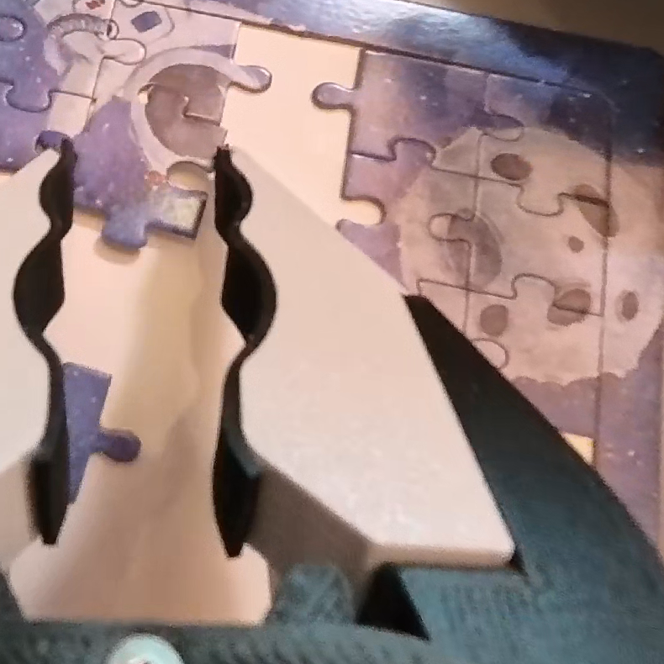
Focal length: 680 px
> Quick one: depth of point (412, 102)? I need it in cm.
~17.0 cm
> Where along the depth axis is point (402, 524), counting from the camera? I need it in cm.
~7.3 cm
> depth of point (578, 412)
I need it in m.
~0.177 m
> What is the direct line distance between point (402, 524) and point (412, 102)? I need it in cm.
~12.3 cm
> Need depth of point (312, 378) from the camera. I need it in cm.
~8.4 cm
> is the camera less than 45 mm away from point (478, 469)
no
